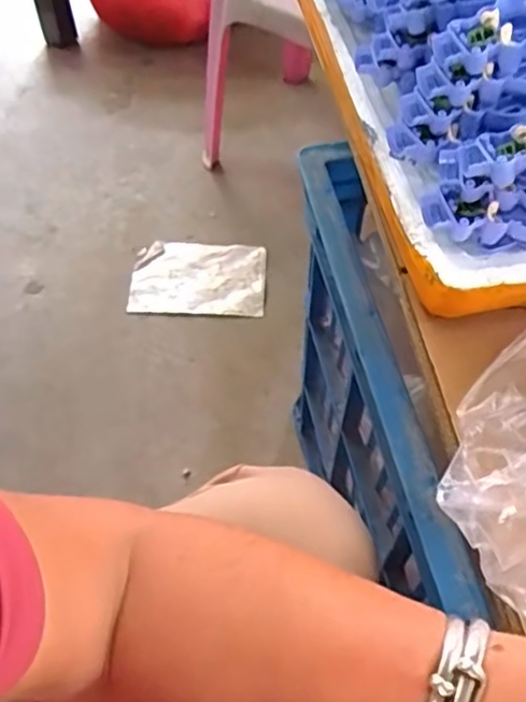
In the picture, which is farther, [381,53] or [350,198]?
[350,198]

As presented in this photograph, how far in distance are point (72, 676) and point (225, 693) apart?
0.062 metres

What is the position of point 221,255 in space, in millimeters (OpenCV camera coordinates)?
(-65, -149, 1006)

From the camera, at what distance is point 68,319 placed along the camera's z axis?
0.911 meters

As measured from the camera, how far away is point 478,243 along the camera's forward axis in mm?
392

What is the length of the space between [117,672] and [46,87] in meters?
1.203

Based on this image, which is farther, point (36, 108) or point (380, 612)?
point (36, 108)

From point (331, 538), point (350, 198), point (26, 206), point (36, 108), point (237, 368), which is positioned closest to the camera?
point (331, 538)

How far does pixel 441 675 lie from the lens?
0.803ft

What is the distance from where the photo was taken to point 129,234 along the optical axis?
1.033m

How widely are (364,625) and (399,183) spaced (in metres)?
0.261

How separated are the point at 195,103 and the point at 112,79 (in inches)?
6.78

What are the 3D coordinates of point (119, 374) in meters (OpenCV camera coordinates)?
(-0.190, 0.030, 0.882)

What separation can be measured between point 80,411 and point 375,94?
560 mm

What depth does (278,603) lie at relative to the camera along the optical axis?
272 mm

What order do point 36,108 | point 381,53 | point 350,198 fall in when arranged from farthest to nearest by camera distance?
point 36,108 → point 350,198 → point 381,53

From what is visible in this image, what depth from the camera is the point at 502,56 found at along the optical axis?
1.200ft

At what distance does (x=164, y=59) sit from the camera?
130.3cm

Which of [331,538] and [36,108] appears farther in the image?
[36,108]

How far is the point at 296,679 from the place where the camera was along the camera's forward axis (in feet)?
0.853

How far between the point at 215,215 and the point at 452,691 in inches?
35.30

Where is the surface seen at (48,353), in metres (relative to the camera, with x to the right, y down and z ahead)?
(-0.286, 0.002, 0.887)

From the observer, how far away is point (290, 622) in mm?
267
